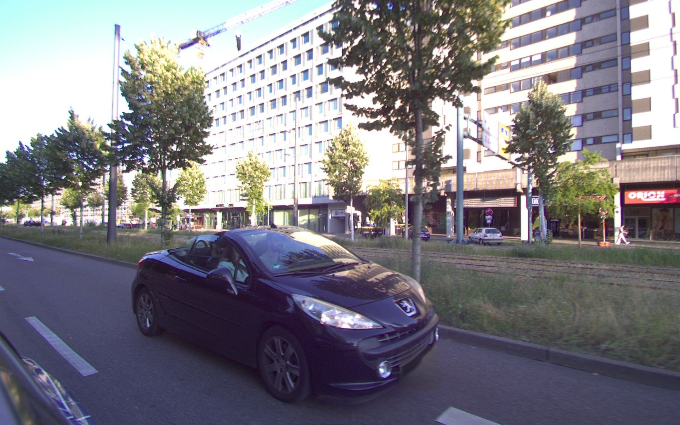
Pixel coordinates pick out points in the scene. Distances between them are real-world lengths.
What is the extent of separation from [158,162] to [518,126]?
14.6 meters

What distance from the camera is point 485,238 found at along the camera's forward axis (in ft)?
94.4

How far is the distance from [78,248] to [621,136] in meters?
49.0

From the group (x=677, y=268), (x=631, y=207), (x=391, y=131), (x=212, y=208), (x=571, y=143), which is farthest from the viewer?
(x=212, y=208)

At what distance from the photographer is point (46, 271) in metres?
10.1

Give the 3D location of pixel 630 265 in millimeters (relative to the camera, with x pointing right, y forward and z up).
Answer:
(9633, 11525, -1700)

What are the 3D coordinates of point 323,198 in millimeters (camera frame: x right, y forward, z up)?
(-1631, 50709, 1856)

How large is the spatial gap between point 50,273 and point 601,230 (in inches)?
1603

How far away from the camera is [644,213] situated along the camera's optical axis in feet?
115

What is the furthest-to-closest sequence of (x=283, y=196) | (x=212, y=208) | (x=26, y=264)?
(x=212, y=208) → (x=283, y=196) → (x=26, y=264)

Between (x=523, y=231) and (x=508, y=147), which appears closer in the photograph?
(x=508, y=147)

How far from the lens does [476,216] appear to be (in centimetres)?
4477

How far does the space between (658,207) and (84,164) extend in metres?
44.6

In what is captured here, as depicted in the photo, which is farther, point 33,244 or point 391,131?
point 33,244

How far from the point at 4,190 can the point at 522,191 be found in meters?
47.4

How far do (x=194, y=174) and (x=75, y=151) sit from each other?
1577cm

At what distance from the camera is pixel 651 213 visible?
114 ft

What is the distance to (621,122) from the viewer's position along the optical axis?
1511 inches

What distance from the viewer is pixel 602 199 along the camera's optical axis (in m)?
25.0

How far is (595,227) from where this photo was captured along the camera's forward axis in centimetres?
3474

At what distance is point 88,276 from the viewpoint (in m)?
9.10

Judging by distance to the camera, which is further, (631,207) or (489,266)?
(631,207)

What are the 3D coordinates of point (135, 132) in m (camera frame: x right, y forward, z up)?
(-6.73, 11.94, 2.59)
